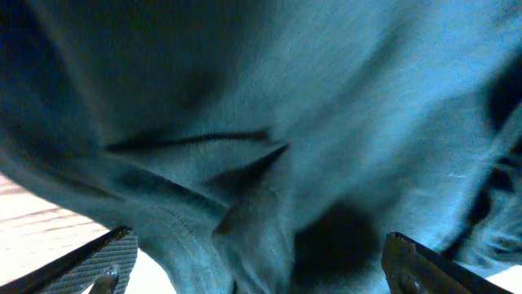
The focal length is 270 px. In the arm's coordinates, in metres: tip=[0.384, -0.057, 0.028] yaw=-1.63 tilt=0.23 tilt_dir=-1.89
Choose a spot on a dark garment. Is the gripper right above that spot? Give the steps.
Dark garment: pixel (269, 130)
Where the gripper would land: (243, 183)
Error right in the picture ≈ 0.011 m
Error up in the picture ≈ 0.026 m
Picture right, in the arm's axes = (cos(yaw), sin(yaw)) = (cos(-1.63), sin(-1.63)) = (-0.059, -0.998)
Picture up, in the arm's axes = (-sin(yaw), cos(yaw)) = (0.998, -0.059)
Move = error right * picture right + error up * picture up = 0.011 * (-0.059, -0.998) + 0.026 * (0.998, -0.059) = (0.025, -0.013) m
Target = tip + move = (0.384, -0.057) + (0.025, -0.013) = (0.409, -0.070) m
Distance to move = sqrt(0.025^2 + (-0.013)^2) = 0.028 m
Lined up (within 0.02 m)? 0.028 >= 0.02, so no
